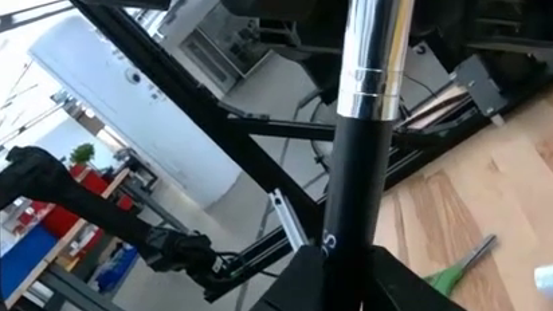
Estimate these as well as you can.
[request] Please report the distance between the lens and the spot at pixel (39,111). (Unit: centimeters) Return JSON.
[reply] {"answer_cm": 487.6}
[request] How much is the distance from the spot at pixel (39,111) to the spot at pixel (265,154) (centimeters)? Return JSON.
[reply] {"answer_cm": 493.1}
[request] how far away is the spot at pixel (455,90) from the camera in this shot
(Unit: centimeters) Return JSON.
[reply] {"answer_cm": 72.1}
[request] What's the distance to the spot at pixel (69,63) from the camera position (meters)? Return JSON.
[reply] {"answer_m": 4.091}
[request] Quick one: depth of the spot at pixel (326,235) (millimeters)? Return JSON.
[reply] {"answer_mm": 95}
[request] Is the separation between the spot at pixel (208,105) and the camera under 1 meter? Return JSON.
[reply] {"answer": true}
